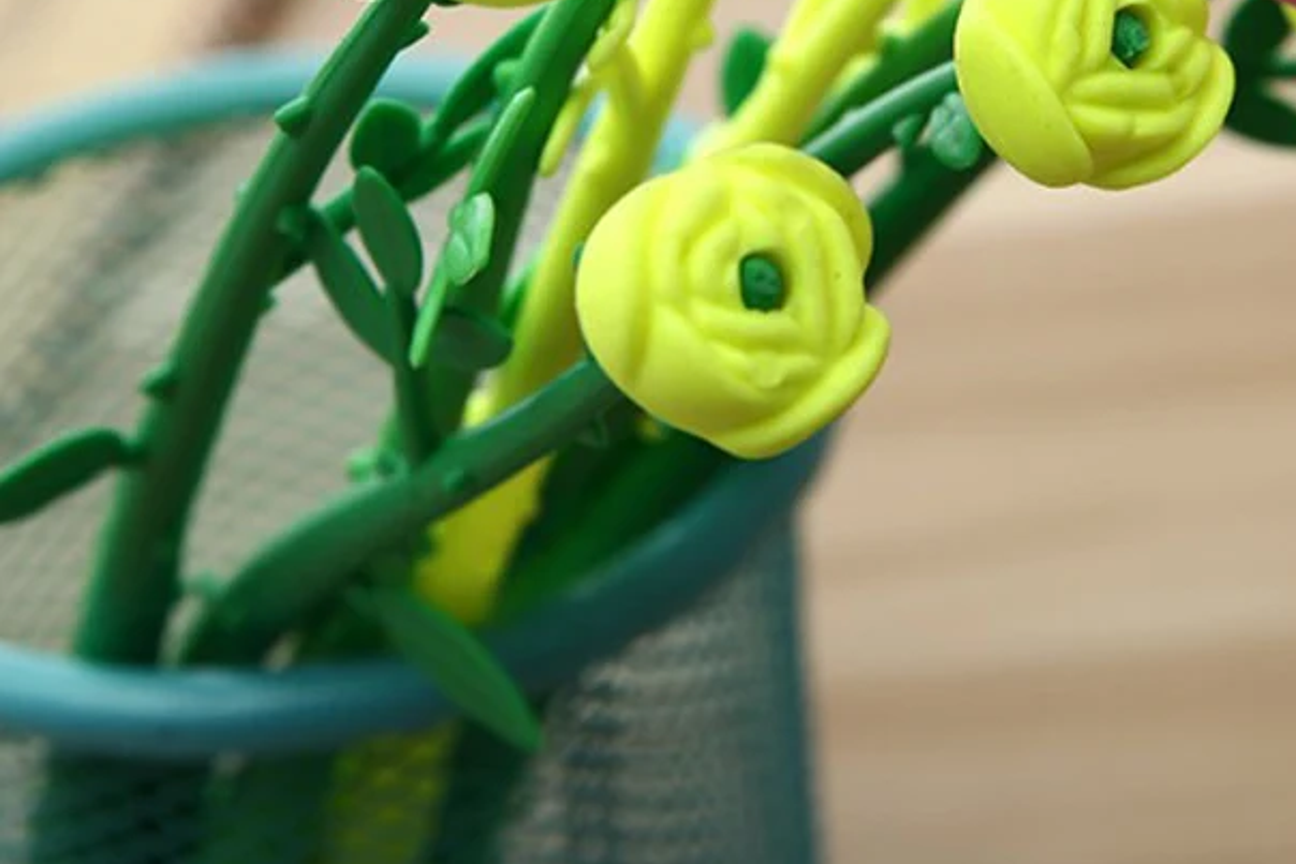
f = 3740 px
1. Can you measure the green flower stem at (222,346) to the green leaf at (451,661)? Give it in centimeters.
About 3.5 cm, straight-line.
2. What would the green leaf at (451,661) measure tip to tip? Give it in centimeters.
around 2.1 cm
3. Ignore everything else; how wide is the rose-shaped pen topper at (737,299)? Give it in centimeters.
Somewhere near 2.2 cm.
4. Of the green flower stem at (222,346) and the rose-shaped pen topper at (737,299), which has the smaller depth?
The rose-shaped pen topper.
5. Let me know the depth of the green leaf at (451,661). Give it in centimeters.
I'd estimate 33.4 cm.
